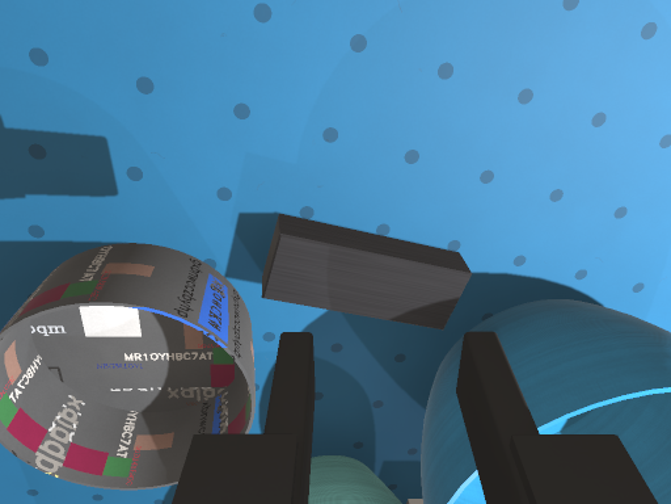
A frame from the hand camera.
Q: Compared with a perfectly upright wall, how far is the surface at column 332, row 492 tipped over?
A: 23 degrees.
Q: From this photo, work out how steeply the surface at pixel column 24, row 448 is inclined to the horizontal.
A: 87 degrees.
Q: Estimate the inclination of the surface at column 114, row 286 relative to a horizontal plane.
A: 87 degrees.
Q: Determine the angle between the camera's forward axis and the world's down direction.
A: 32 degrees.
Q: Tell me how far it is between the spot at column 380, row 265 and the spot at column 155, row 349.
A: 11.5 cm.
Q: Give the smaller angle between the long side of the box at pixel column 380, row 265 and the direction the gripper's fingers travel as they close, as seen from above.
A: 18 degrees.
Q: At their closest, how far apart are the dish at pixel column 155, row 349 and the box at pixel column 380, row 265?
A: 1.3 cm.
